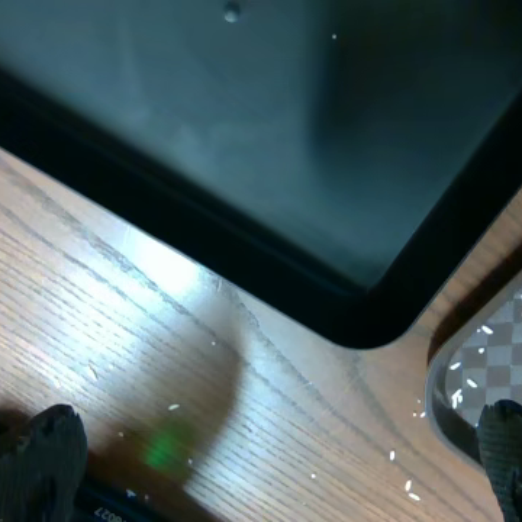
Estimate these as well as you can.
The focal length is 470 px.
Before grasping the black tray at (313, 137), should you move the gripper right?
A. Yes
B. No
A
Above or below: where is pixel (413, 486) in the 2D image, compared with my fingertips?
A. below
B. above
A
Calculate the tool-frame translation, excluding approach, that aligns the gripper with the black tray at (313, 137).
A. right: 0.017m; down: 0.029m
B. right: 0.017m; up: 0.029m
B
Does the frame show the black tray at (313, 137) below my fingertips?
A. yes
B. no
B
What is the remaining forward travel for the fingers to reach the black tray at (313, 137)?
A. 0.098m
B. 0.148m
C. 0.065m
B
